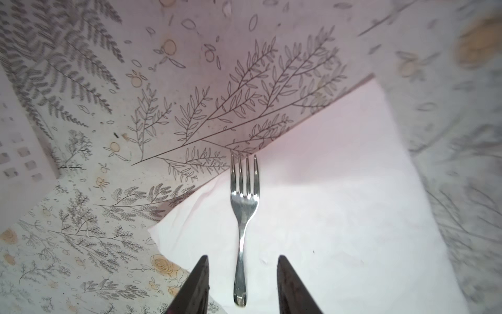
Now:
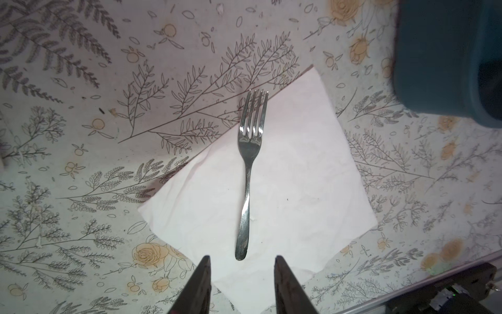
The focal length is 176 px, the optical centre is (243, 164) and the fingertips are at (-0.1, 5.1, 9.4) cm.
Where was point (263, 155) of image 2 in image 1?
[281, 197]
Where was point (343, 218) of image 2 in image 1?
[401, 294]
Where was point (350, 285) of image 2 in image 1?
out of view
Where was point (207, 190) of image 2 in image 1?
[213, 223]
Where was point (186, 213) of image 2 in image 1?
[192, 242]
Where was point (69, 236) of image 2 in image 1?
[105, 234]
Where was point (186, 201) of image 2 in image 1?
[191, 231]
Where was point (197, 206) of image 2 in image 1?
[203, 237]
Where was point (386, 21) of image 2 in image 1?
out of view
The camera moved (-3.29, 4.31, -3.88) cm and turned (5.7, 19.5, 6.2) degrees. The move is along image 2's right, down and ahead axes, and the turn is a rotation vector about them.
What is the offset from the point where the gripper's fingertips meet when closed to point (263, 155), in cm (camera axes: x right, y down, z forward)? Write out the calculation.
Match in image 1: (281, 197)
Lens distortion: small
With the camera's turn undone = (281, 197) rotated by (-5.7, -19.5, -6.2) degrees = (225, 214)
Shift in y = 214 − 155 = 59 px
Pixels from centre = 214 − 164 = 50 px
Depth = (focal length × move down − pixels from centre × move ahead) / shift = (176 × 4.31 − 50 × (-3.88)) / 59 = (758.56 − (-194)) / 59 = 952.56 / 59 = 16.1 cm
Right of the camera = (x − centre x) × depth / focal length = (263 − 243) × 16.1 / 176 = 1.8 cm
Down from the camera = (y − centre y) × depth / focal length = (155 − 164) × 16.1 / 176 = -0.8 cm
Offset = (right, down, depth) − fingertips = (1.8, -0.8, 16.1) − (-0.1, 5.1, 9.4) = (1.9, -5.9, 6.7) cm
Between the fingers? no
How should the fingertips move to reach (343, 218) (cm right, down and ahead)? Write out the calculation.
Match in image 1: (401, 294)
Lens distortion: small
With the camera's turn undone = (401, 294) rotated by (-5.7, -19.5, -6.2) degrees = (333, 278)
Shift in y = 278 − 218 = 60 px
Pixels from centre = 278 − 164 = 114 px
Depth = (focal length × move down − pixels from centre × move ahead) / shift = (176 × 4.31 − 114 × (-3.88)) / 60 = (758.56 − (-442.32)) / 60 = 1200.88 / 60 = 20.0 cm
Right of the camera ≈ 11.4 cm
Down from the camera ≈ 5.7 cm
Offset = (right, down, depth) − fingertips = (11.4, 5.7, 20.0) − (-0.1, 5.1, 9.4) = (11.5, 0.6, 10.6) cm
Between the fingers? no
